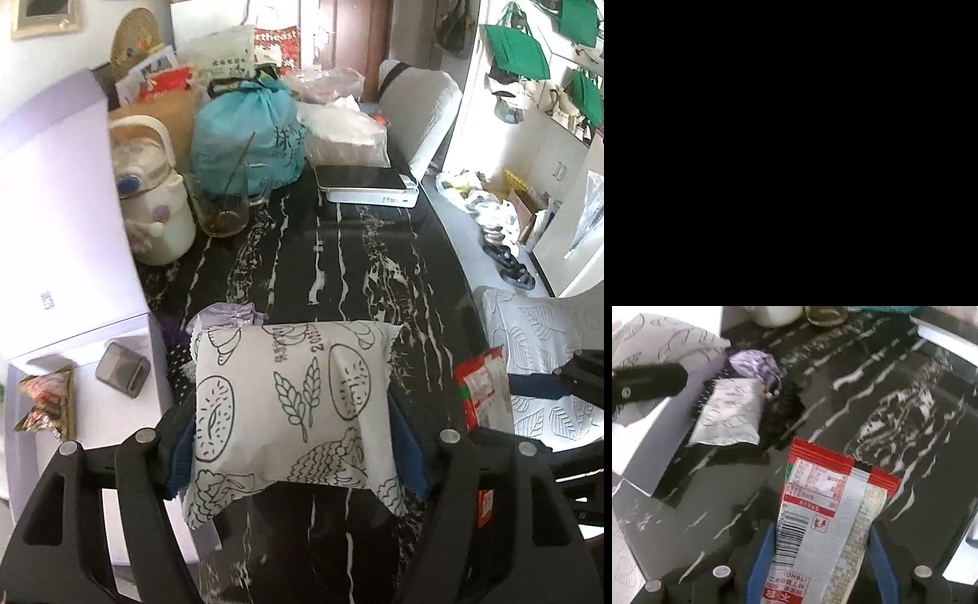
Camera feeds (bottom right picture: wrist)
### camera to the spot at (884, 539) longer than camera to the dark dotted cloth at (782, 410)? (Y/N)
N

### camera to the spot at (860, 324) longer than camera to the spot at (781, 572)? (Y/N)
Y

### camera to the spot at (834, 563) longer than camera to the spot at (838, 445)? (Y/N)
N

### Is the spot at (860, 522) more distant from the camera than 0.06 m? (Y/N)
Y

### what is distance of the spot at (817, 494) to the camera
[m]
0.115 m

### Not the pixel distance, the real one: how far is the spot at (781, 572) from the dark dotted cloth at (782, 410) (m)?
0.202 m

### what is distance between the spot at (838, 445) and the spot at (884, 539)
[m]
0.167 m

